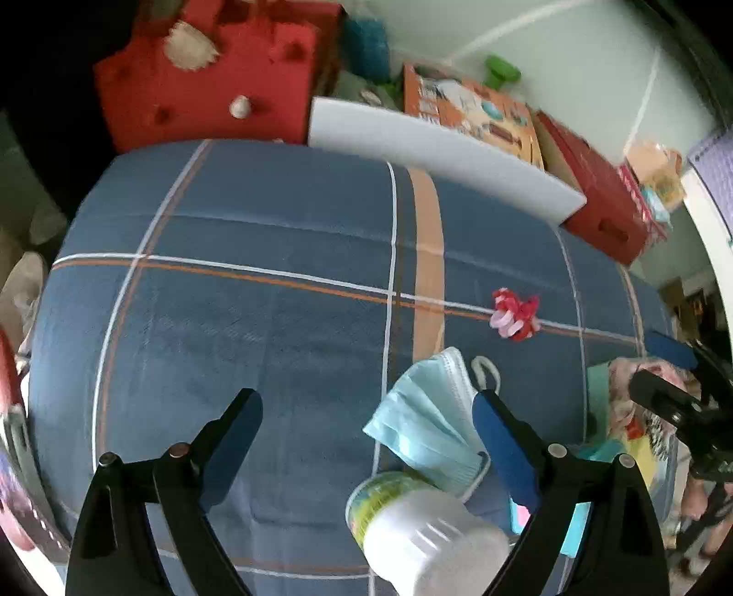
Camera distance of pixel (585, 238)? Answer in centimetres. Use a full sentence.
From where the picture was taken, pixel (585, 238) is about 41.8 cm away.
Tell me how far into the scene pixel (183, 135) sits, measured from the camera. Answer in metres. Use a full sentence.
Pixel (183, 135) is at a depth of 0.241 m.
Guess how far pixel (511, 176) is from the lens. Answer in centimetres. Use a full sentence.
The camera sees pixel (511, 176) at a depth of 29.3 cm.
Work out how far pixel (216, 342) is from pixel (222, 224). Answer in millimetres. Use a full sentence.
Going straight from pixel (216, 342) to pixel (222, 224) covers 93 mm.
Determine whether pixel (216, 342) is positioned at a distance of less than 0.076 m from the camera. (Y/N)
N.
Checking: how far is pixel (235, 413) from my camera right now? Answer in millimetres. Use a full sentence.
The depth of pixel (235, 413) is 87 mm.
